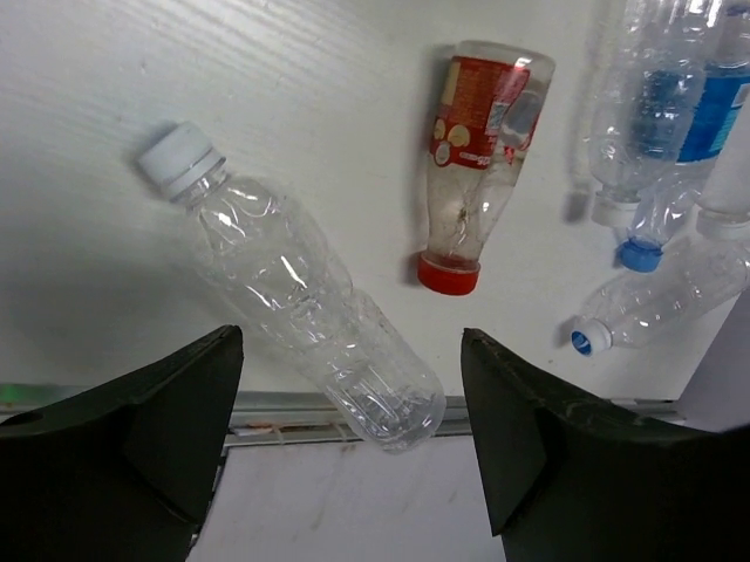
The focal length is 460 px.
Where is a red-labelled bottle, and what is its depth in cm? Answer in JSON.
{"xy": [496, 82], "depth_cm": 23.5}
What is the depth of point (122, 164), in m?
0.21
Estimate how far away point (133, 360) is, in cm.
24.7
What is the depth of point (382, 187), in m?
0.28
